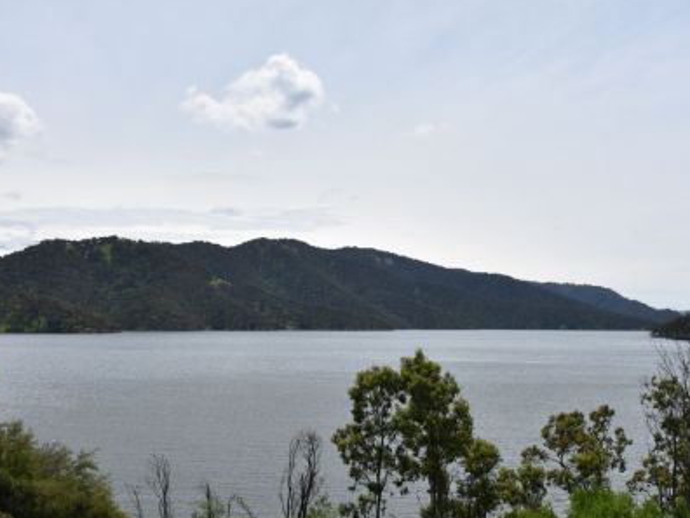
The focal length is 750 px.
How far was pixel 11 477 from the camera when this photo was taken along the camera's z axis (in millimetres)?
33561

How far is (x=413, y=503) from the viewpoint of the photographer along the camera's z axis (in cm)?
6417

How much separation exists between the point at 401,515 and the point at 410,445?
2351cm

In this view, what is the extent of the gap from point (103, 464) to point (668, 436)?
5328cm

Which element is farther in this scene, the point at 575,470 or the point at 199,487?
the point at 199,487

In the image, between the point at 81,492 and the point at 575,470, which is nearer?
the point at 81,492

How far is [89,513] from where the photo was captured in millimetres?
34866

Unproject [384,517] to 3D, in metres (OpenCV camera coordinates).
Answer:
(3.25, 21.40, 61.30)

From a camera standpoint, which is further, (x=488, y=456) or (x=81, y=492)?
(x=488, y=456)

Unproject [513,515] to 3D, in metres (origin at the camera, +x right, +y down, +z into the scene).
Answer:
(9.50, 14.47, 41.78)

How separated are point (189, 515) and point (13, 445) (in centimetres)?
2638

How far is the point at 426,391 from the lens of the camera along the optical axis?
39210 millimetres

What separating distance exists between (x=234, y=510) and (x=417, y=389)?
2786 centimetres

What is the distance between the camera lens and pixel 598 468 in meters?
43.9

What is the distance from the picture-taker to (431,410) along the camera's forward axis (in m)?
39.4

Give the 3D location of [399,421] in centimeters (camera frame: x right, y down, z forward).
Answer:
(292, 863, 3954)

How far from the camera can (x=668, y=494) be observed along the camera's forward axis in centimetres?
5276

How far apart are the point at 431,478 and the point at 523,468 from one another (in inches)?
305

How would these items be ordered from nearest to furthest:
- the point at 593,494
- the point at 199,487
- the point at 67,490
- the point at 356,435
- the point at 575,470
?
the point at 593,494 < the point at 67,490 < the point at 356,435 < the point at 575,470 < the point at 199,487

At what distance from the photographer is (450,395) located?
39767 mm

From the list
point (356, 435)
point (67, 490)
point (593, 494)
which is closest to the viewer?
point (593, 494)

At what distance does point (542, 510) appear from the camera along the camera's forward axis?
30693 millimetres

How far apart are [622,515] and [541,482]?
17.7 meters
